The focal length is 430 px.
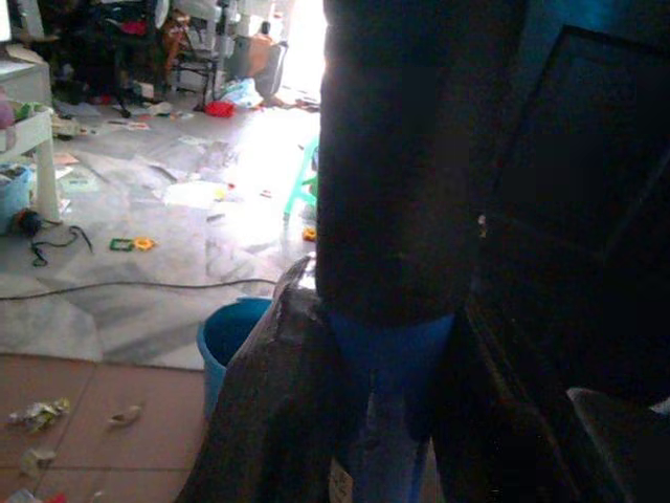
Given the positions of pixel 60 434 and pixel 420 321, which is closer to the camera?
pixel 420 321

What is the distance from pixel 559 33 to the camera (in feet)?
2.38

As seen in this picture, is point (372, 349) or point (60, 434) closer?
point (372, 349)

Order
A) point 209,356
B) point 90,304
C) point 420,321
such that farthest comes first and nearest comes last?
point 90,304 → point 209,356 → point 420,321

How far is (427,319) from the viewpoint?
64 millimetres

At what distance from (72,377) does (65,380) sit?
0.62 inches

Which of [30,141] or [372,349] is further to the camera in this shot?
[30,141]

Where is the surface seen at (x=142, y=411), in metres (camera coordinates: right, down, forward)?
(-0.435, 0.375, 0.971)

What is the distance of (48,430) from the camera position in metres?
0.89

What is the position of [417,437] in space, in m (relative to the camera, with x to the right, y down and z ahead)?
(0.015, 0.035, 0.079)

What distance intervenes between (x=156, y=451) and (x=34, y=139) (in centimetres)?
98.0

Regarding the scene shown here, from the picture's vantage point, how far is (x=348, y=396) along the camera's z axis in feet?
0.23

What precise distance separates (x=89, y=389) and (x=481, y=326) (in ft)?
3.72

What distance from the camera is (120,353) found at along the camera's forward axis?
109.3 centimetres

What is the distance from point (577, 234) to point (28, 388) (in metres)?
1.21

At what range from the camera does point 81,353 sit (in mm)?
1063

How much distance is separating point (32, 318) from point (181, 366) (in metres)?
0.42

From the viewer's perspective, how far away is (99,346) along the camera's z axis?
43.16 inches

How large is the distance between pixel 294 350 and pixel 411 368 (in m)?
0.02

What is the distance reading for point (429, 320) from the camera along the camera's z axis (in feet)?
0.21

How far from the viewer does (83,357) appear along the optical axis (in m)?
1.05

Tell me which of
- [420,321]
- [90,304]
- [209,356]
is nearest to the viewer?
[420,321]

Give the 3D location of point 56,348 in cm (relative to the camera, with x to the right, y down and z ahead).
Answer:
(-68.9, 25.2, 105.7)
